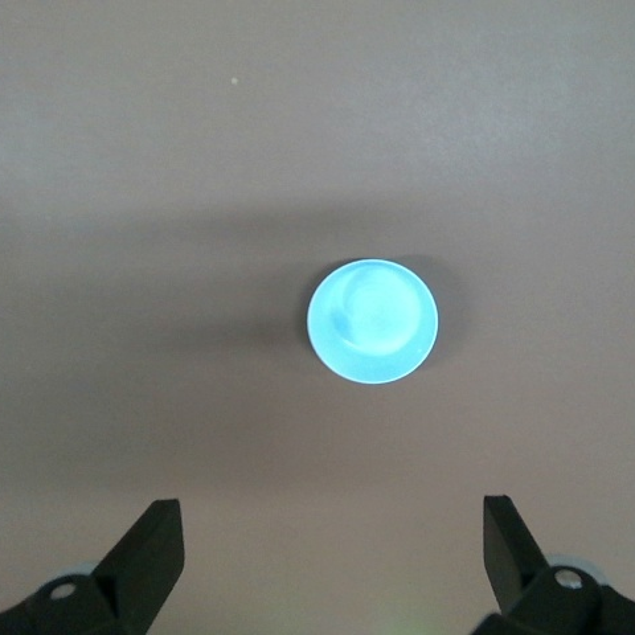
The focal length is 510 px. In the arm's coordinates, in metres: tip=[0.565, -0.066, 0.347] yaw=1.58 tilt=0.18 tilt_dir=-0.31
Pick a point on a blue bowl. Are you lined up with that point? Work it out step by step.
Blue bowl: pixel (373, 310)
Spot straight below the gripper: (371, 280)
Error right in the image ~ 0.001 m
Error up in the image ~ -0.030 m
Image right, in the arm's axes = (cos(yaw), sin(yaw)) = (cos(1.58), sin(1.58)) = (-0.009, 1.000)
Image up, in the arm's axes = (-sin(yaw), cos(yaw)) = (-1.000, -0.009)
Move = error right * image right + error up * image up = 0.001 * (-0.009, 1.000) + (-0.030) * (-1.000, -0.009) = (0.030, 0.001) m
New position = tip + move = (0.565, -0.066) + (0.030, 0.001) = (0.595, -0.065) m
Distance to move = sqrt(0.030**2 + 0.001**2) = 0.030 m
Lined up (within 0.02 m)? 0.030 >= 0.02, so no
